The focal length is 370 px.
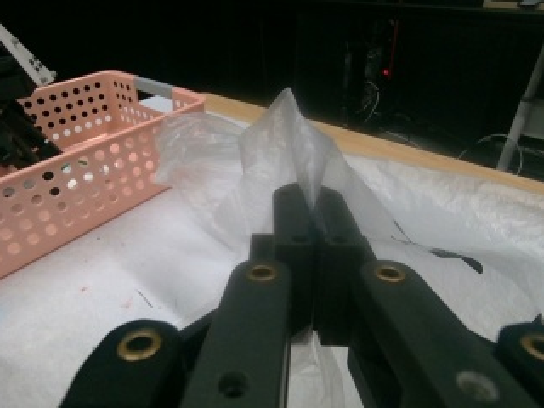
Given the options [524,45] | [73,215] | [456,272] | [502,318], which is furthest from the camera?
[524,45]

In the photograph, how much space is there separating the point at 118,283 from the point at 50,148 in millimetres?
207

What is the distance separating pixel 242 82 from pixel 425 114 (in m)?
0.895

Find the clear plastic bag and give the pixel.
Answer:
[289, 135]

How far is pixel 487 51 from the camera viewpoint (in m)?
1.420

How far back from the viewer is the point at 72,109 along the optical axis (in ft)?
1.578

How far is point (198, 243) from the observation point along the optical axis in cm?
32.2

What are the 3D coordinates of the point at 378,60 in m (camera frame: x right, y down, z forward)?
(0.526, -0.710, 1.818)

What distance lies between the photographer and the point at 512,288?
10.23 inches

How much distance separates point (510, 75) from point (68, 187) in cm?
158.0

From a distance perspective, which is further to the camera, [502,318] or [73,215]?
[73,215]

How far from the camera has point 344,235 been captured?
3.22 inches

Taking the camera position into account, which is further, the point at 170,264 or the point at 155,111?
the point at 155,111

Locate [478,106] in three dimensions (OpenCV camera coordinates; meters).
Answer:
(0.858, -0.406, 1.520)

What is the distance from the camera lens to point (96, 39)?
1117 mm

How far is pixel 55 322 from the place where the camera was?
26.1 cm

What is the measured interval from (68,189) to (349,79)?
1.565 metres

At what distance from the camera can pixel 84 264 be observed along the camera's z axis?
30.8 centimetres

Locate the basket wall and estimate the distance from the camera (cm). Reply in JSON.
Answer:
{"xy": [43, 196], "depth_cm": 29.8}
